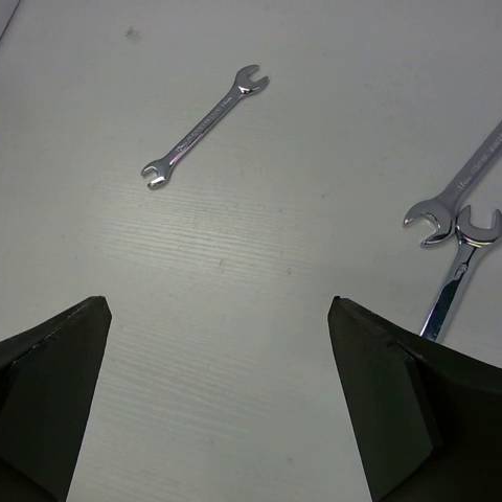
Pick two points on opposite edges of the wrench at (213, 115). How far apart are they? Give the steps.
Actual span ≈ 12.3 cm
Endpoints: (155, 172), (251, 79)
Apparent span = √((251 - 155)² + (172 - 79)²) = 134 px
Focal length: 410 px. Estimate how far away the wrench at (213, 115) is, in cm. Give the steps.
Distance from the camera = focal length · actual span / apparent span = 410 · 12.3 / 134 = 37.6 cm
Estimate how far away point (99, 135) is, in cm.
39.0
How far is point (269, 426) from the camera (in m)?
0.278
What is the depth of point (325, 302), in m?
0.297
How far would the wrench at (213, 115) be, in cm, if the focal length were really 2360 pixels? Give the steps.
Distance from the camera = focal length · actual span / apparent span = 2360 · 12.3 / 134 = 216.6 cm
